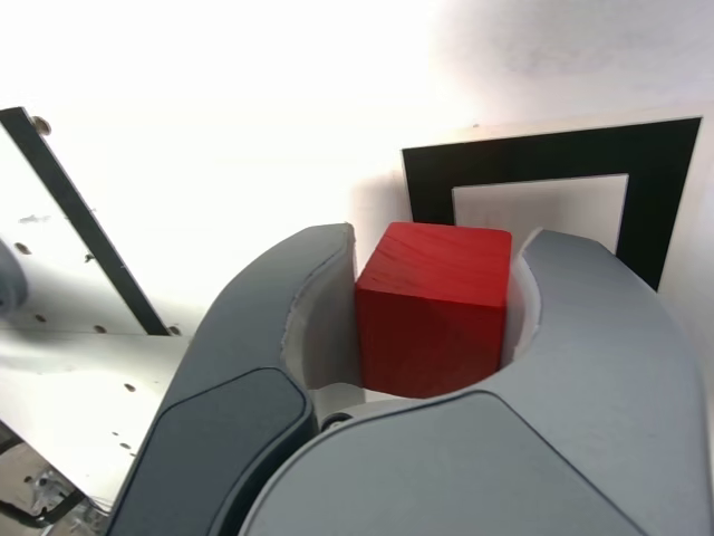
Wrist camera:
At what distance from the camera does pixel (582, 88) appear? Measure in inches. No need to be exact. 6in
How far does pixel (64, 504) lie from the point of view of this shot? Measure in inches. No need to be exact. 45in
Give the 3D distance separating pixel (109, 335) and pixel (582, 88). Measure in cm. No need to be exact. 31cm
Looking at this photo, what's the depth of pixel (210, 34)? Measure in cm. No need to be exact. 16cm
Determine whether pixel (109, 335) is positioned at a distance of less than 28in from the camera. yes
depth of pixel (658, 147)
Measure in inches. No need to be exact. 6in
